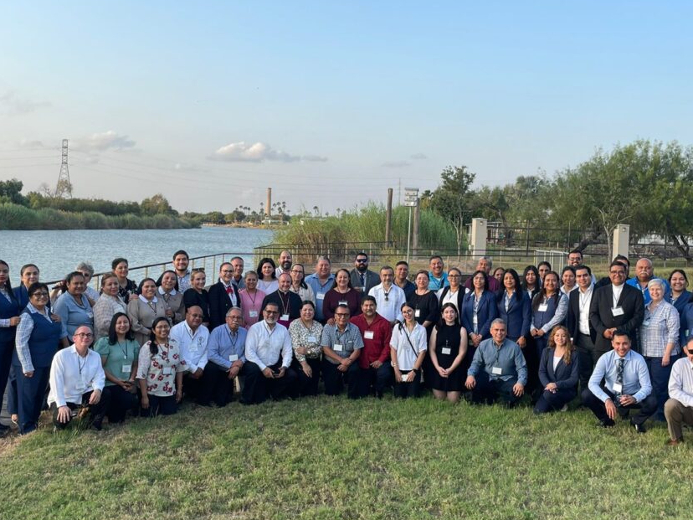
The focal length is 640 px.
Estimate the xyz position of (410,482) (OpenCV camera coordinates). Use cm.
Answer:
(48, 168, 483)

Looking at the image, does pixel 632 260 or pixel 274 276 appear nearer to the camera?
pixel 274 276

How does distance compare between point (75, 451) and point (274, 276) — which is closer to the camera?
point (75, 451)

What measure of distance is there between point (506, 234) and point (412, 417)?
2779cm

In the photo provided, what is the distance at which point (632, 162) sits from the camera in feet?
101

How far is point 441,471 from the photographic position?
504 centimetres

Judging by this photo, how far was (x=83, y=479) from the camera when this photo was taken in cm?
484

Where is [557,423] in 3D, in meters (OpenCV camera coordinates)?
(2.08, 1.60, 6.25)

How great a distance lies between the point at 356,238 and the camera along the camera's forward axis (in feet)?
82.8

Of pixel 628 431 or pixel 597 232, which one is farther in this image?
pixel 597 232

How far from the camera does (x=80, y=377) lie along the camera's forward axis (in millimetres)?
5850

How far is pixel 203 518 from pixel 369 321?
356 cm

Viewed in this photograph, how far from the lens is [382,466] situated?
5163mm

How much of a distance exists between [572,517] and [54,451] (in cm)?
409

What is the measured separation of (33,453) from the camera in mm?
5352

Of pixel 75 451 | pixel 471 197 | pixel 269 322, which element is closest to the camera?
pixel 75 451

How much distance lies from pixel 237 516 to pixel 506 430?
2864mm

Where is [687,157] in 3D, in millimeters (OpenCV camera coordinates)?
(17922, -5361, 32984)

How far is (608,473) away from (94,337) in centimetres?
494

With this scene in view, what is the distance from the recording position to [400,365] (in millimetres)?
7230

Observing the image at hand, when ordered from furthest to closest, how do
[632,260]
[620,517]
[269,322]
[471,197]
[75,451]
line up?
1. [471,197]
2. [632,260]
3. [269,322]
4. [75,451]
5. [620,517]

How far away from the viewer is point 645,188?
98.3 feet

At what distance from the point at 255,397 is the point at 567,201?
89.2ft
